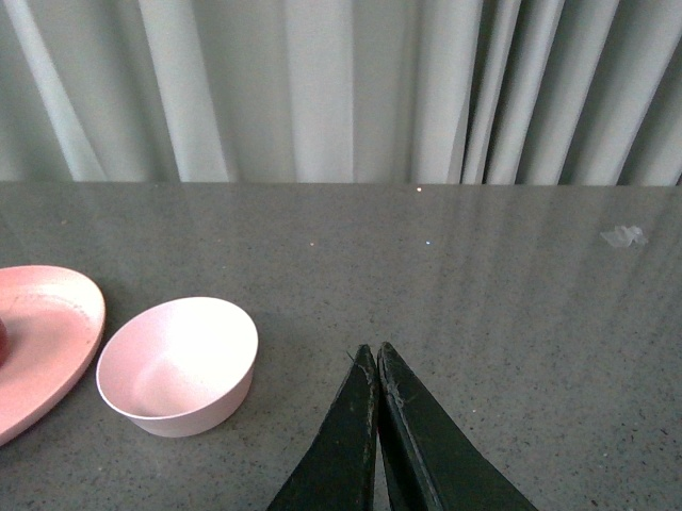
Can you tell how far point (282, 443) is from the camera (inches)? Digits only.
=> 12.2
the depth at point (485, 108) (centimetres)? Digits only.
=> 57.0
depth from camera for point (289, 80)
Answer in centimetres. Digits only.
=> 58.3
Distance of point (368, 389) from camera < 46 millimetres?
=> no
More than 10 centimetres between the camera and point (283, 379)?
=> yes
